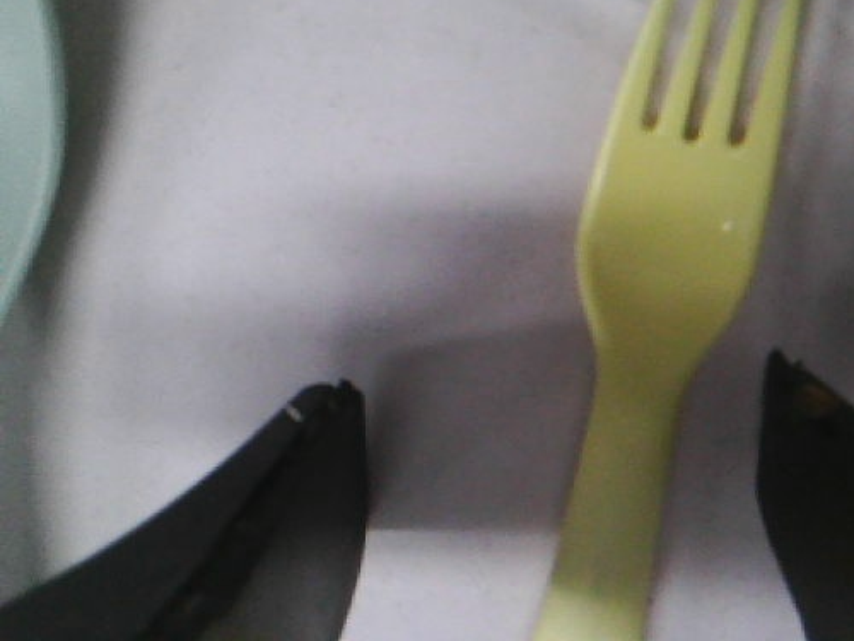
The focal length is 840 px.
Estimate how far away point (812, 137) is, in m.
0.120
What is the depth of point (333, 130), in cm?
12.7
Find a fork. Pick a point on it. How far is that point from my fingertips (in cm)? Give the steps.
Where the fingertips would meet: at (562, 441), depth ~ 11.7 cm
Fork: at (673, 214), depth ~ 11.6 cm
Ahead = object depth - fingertip depth = 11.6 - 11.7 = -0.1 cm
Right of the fingertips ~ 1.5 cm
Down from the fingertips ~ -3.1 cm
Distance = sqrt(ahead**2 + right**2 + down**2) = sqrt((-0.1)**2 + 1.5**2 + (-3.1)**2) = 3.4 cm
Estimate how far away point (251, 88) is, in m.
0.127
